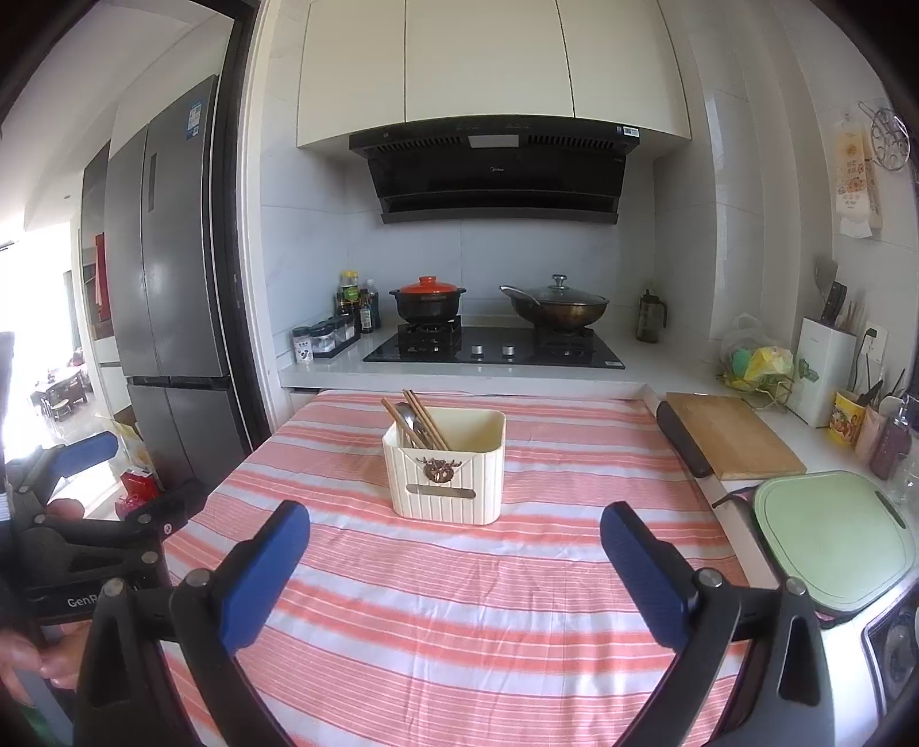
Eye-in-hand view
Is the horizontal gap from the wooden cutting board located at [738, 445] to the left edge bigger than half the image width?
[A] no
[B] yes
[B]
If you had to point to where the fridge located at [167, 325] isn't, would you point right or left of centre?
[A] right
[B] left
[A]
If a hand at the photo's centre retreats from the fridge located at [167, 325], does it go right or left?
[A] left
[B] right
[B]
